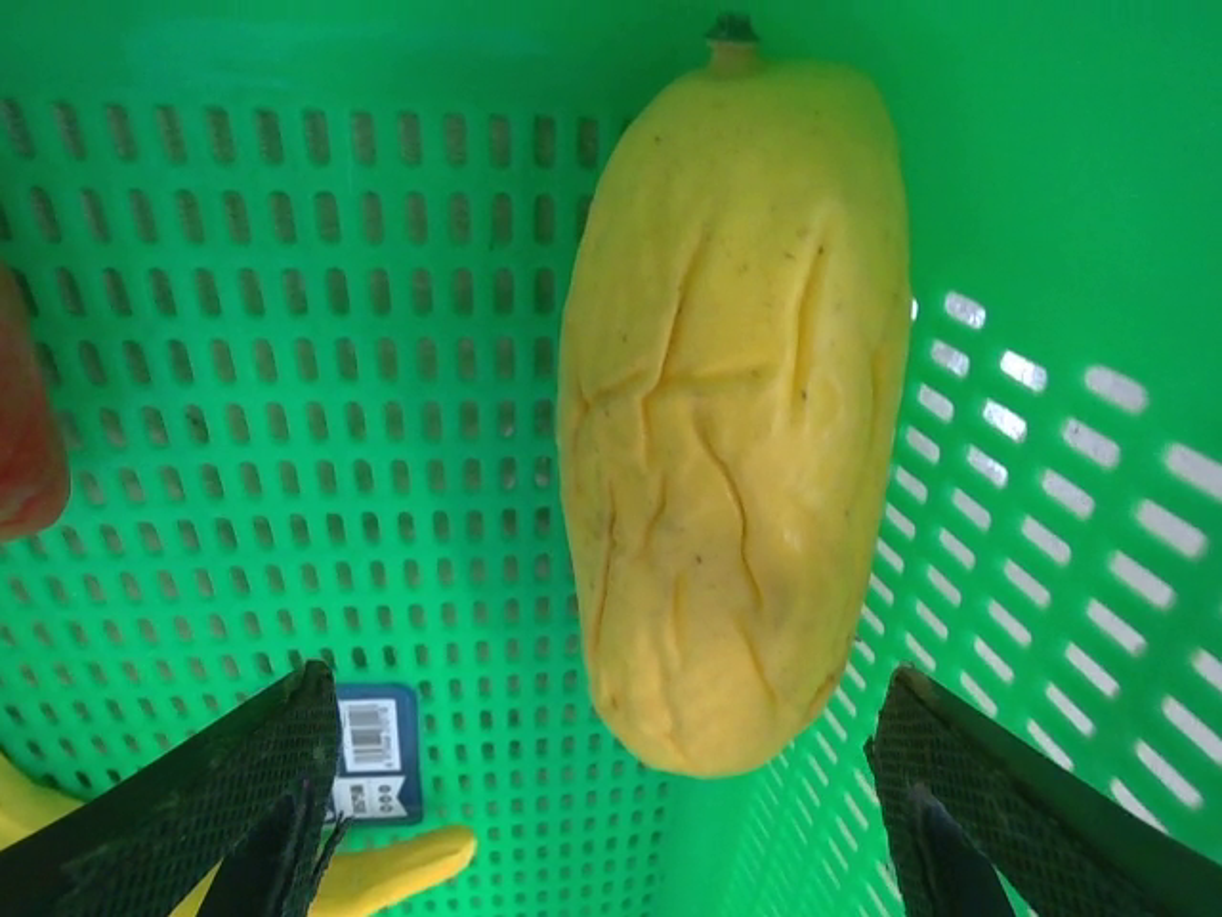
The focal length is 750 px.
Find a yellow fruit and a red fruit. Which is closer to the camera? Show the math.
Yellow fruit: pixel (736, 333), depth ~ 8.6 cm
Red fruit: pixel (31, 444), depth ~ 11.6 cm
Compare the depths: 8.6 < 11.6
Closer to the camera: yellow fruit
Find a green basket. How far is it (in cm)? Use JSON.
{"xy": [291, 224], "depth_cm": 11.2}
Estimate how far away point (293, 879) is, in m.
0.081
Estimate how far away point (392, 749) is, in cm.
17.6
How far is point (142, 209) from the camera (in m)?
0.108
